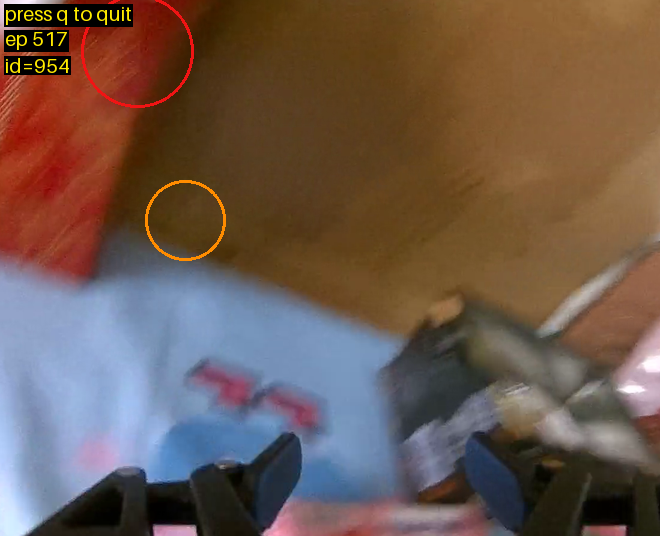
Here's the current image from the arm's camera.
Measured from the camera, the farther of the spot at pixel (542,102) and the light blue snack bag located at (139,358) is the spot at pixel (542,102).
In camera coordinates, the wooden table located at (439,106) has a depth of 289 mm.
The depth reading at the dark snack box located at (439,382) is 248 mm.
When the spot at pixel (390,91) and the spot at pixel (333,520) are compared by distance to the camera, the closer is the spot at pixel (333,520).
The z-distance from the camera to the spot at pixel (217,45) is 256 mm.
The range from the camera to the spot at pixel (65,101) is 160 mm.
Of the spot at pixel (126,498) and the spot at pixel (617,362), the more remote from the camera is the spot at pixel (617,362).
